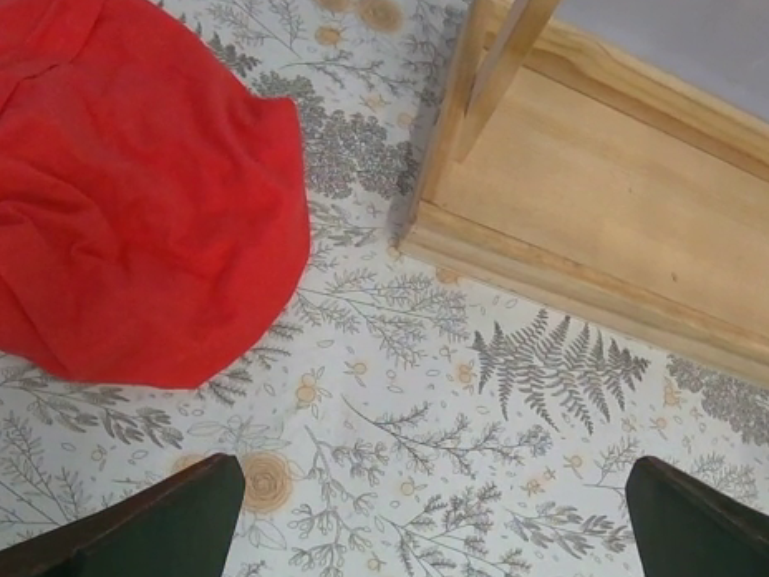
How far ahead of the fingertips, along the approach axis, is the red cloth at [110, 206]?
=> 254 mm
If I wanted my jaws lined up with the red cloth at [110, 206], how far would I slide sideways?
=> left: 202 mm
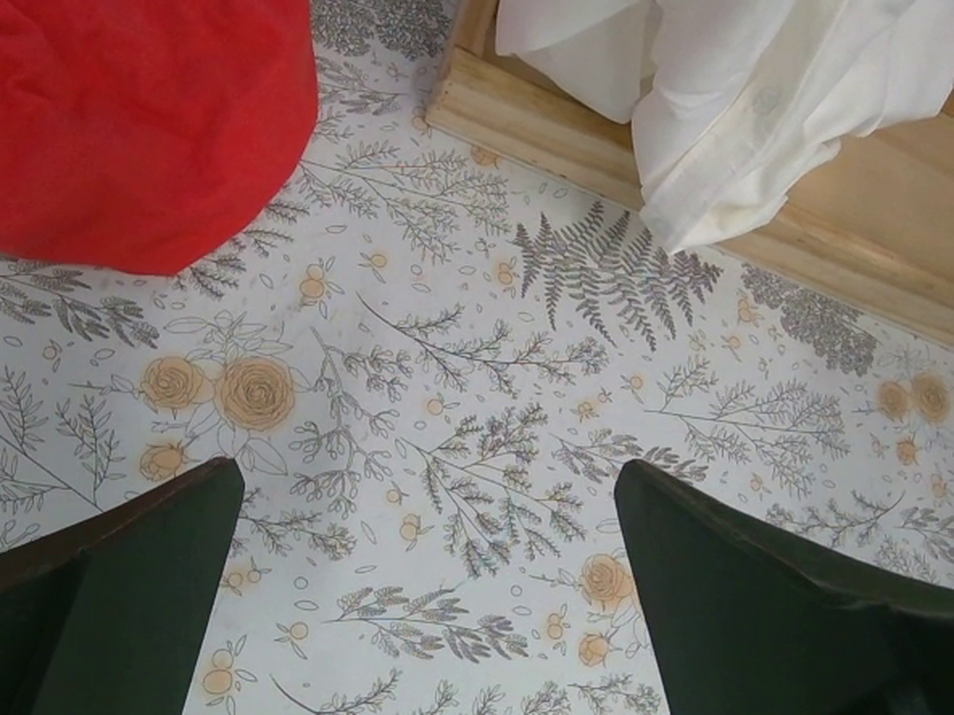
How far ahead of the fingertips, along the approach axis, is the red cloth at [103, 132]?
=> 197 mm
If I wanted my jaws lined up with the red cloth at [103, 132], how far would I slide sideways?
=> left: 154 mm
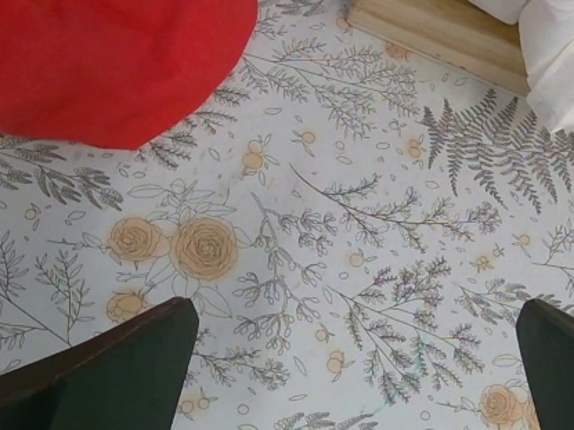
How far ahead of the fingertips, along the approach axis, is the red cloth at [83, 22]?
=> 206 mm
If I wanted my jaws lined up with the red cloth at [83, 22], how far would I slide sideways?
=> left: 156 mm
